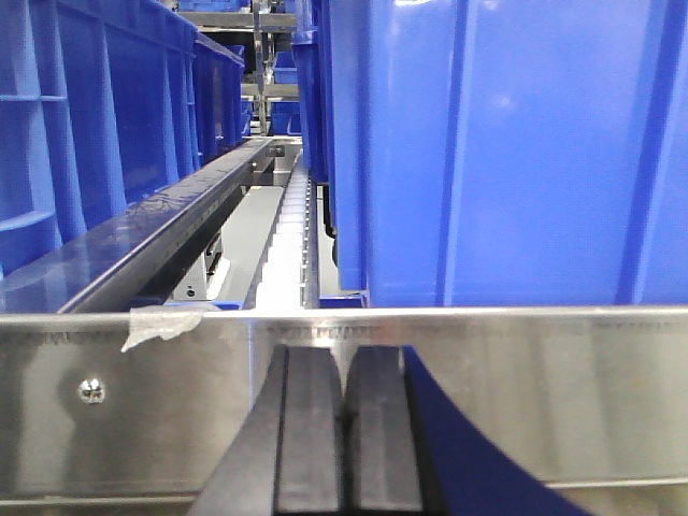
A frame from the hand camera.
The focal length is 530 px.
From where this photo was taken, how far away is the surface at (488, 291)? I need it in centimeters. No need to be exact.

22cm.

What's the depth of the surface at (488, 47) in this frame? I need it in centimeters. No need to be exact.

19cm.

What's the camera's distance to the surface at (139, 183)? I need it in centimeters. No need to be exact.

41cm.

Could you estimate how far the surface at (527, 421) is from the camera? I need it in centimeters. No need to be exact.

20cm.

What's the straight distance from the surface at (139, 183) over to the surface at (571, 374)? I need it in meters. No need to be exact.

0.33m.

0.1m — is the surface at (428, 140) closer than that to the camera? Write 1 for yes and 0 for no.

0

